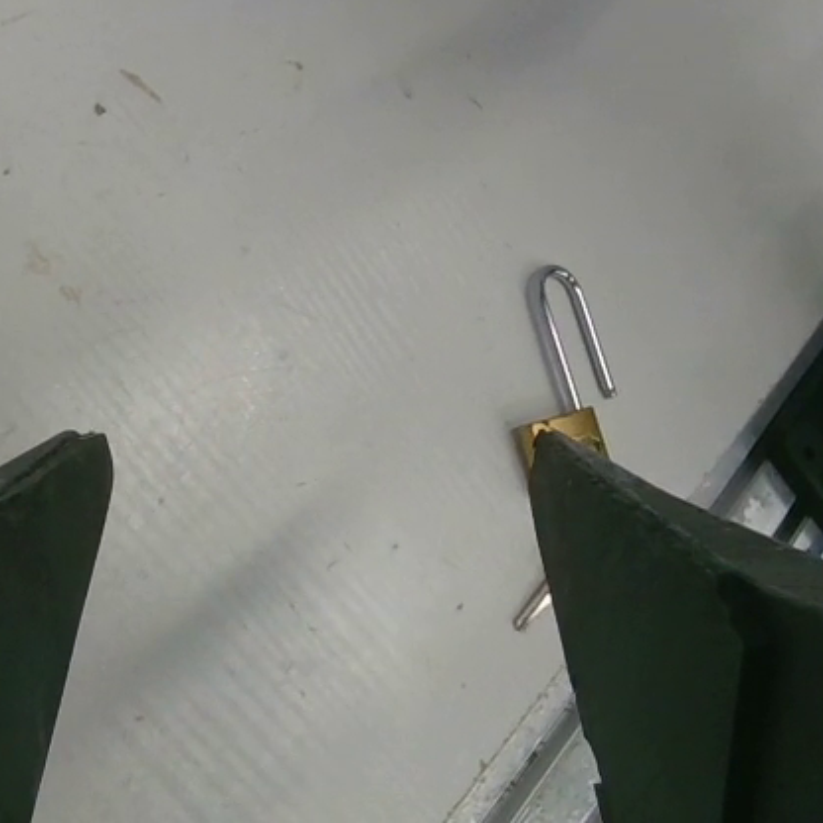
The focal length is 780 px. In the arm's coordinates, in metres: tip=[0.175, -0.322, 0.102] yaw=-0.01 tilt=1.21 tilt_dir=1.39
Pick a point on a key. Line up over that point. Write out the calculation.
Key: at (533, 610)
Where the gripper would land: (201, 496)
Offset right in the picture ≈ 0.112 m
Offset up in the picture ≈ -0.032 m
Picture right, in the arm's axes = (cos(yaw), sin(yaw)) = (cos(-0.01), sin(-0.01)) = (1.000, -0.010)
Picture up, in the arm's axes = (-sin(yaw), cos(yaw)) = (0.010, 1.000)
Move = offset right × picture right + offset up × picture up = 0.112 × (1.000, -0.010) + (-0.032) × (0.010, 1.000) = (0.112, -0.033) m
Target = tip + move = (0.175, -0.322) + (0.112, -0.033) = (0.287, -0.355) m
Distance to move = √(0.112² + (-0.033)²) = 0.117 m
Lined up before the move (within 0.02 m)? 0.117 ≥ 0.02, so no
